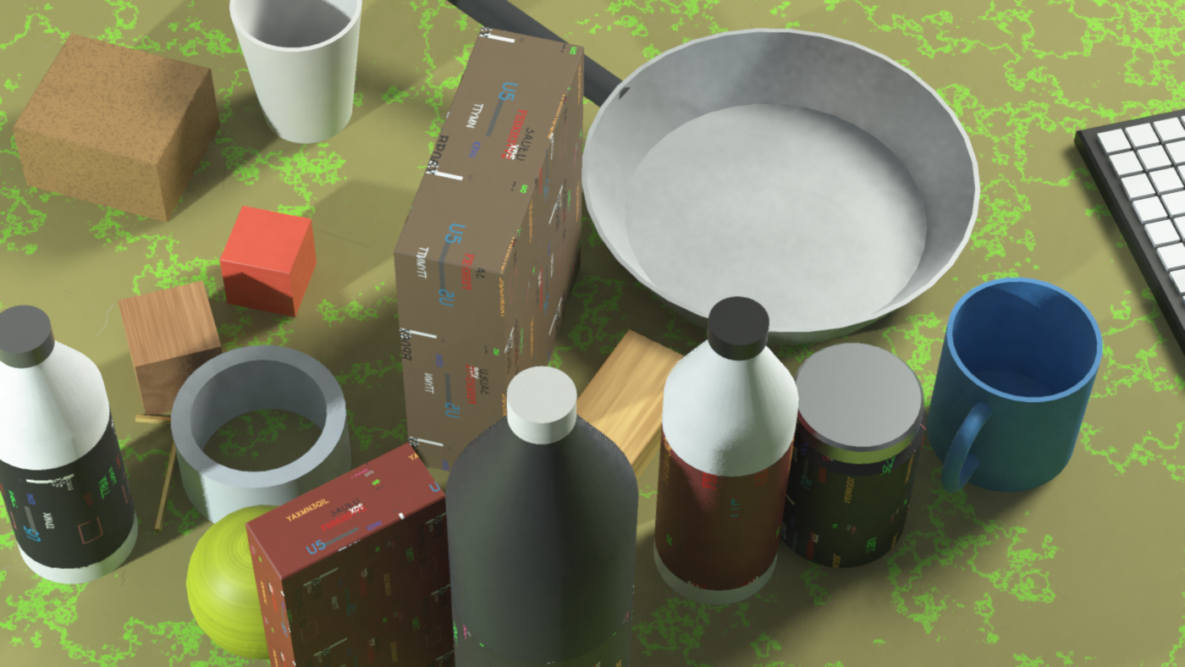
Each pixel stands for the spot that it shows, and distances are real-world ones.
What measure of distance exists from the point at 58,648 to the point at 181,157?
330 millimetres

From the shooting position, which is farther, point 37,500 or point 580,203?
point 580,203

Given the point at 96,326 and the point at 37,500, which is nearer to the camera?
the point at 37,500

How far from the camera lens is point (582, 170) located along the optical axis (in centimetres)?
148.8

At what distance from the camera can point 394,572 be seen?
1223 mm

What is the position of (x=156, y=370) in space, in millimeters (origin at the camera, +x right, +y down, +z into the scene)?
(-247, 21, 1399)

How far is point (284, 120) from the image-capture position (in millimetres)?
1539

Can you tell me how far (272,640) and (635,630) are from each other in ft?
0.68

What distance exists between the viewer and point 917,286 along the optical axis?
4.786ft

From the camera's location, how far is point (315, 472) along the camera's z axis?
1358 millimetres

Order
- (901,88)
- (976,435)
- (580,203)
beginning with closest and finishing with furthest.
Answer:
1. (976,435)
2. (580,203)
3. (901,88)

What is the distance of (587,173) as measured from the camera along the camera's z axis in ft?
4.88

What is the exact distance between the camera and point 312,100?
1519mm

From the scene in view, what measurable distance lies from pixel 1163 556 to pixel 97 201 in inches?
26.43

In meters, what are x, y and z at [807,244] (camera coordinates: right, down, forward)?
(0.131, -0.054, 1.509)

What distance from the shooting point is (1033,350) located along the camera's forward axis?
1.43 metres

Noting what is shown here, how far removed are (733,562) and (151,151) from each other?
1.439ft
